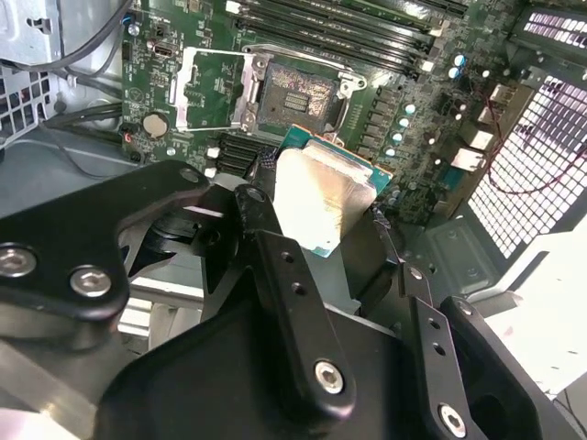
Which has the larger depth value, point column 449, row 115 or point column 562, row 338?
=> point column 562, row 338
What's the 3D distance point column 209, row 140 to point column 401, row 342? Roughly is fine. Write numbers in words.
=> eleven inches
What distance is there between point column 562, row 338 and point column 493, row 316? Roughly is fine. Write numbers in words.
=> fifteen inches
